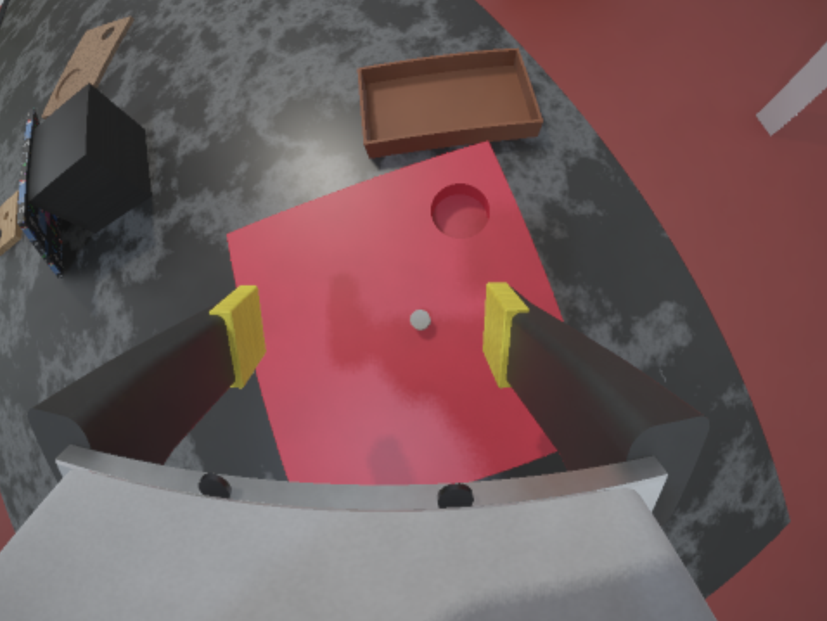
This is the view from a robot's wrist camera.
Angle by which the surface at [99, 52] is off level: 1°
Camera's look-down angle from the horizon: 81°
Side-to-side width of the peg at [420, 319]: 1 cm
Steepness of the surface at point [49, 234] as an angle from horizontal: 57°
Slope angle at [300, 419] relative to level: 0°
